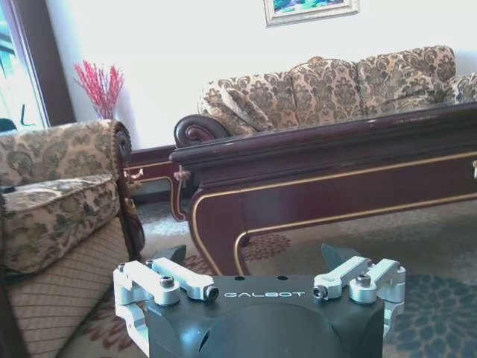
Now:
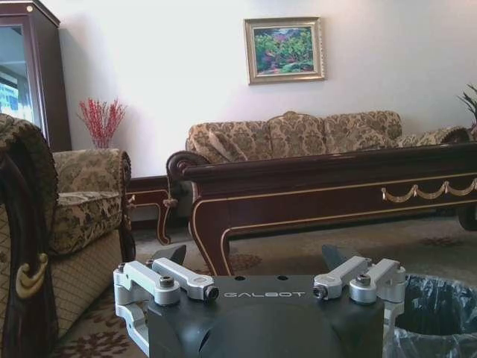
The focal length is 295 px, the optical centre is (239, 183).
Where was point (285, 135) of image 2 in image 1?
[311, 86]
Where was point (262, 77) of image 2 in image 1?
[281, 17]
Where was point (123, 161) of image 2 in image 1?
[117, 134]
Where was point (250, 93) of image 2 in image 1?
[268, 37]
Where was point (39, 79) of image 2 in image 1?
[24, 42]
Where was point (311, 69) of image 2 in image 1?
[341, 1]
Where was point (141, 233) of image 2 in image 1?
[157, 207]
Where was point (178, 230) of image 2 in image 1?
hidden
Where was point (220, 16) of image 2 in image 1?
out of view
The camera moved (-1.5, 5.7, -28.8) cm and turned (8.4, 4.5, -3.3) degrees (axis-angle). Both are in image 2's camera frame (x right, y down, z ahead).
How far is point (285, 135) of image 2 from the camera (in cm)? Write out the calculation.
In image 1: (311, 86)
Lens distortion: small
Without the rotation = (311, 86) rotated by (-8.4, -4.5, 3.3) degrees = (289, 137)
Parallax in x = 289 - 285 = 4 px, too small to triangulate
Estimated depth: about 269.7 cm
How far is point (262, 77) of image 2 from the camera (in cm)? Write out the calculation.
In image 1: (281, 17)
Lens distortion: small
Without the rotation = (281, 17) rotated by (-8.4, -4.5, 3.3) degrees = (263, 73)
Parallax in y = 73 - 77 = -4 px, too small to triangulate
Estimated depth: about 295.6 cm
